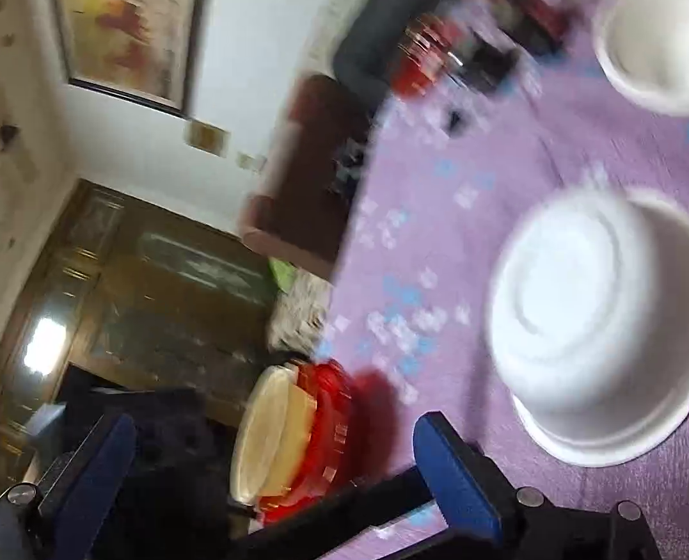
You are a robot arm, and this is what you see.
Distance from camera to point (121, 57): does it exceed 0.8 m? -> Yes.
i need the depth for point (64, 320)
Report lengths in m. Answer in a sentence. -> That's 2.73 m.
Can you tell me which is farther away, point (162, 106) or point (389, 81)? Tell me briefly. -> Farther: point (162, 106)
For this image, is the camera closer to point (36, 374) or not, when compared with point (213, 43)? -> No.
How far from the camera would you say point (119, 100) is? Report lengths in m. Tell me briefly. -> Around 2.21 m.
